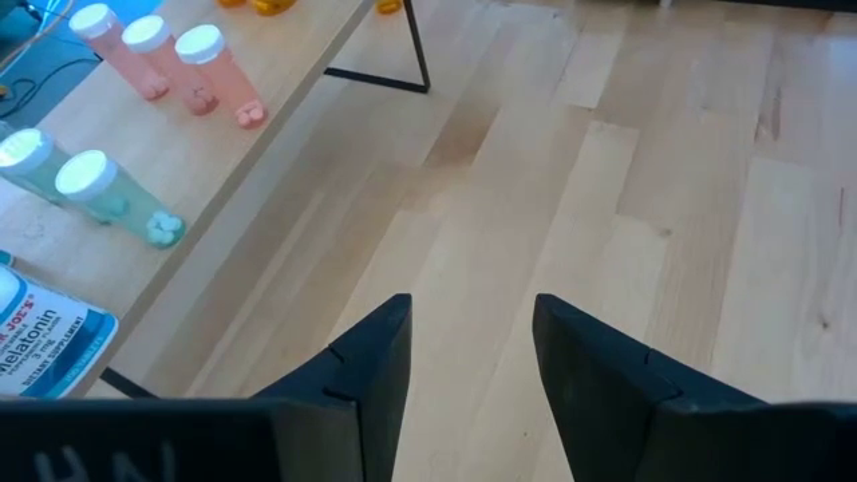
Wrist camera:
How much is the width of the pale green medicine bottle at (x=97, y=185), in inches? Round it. Approx. 1 inch.
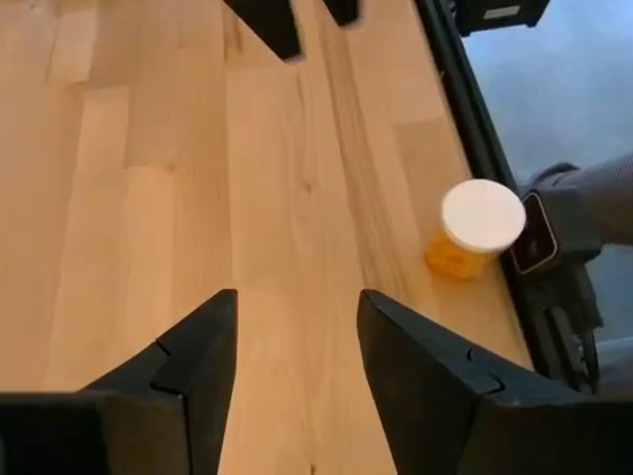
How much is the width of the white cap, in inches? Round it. Approx. 2 inches.
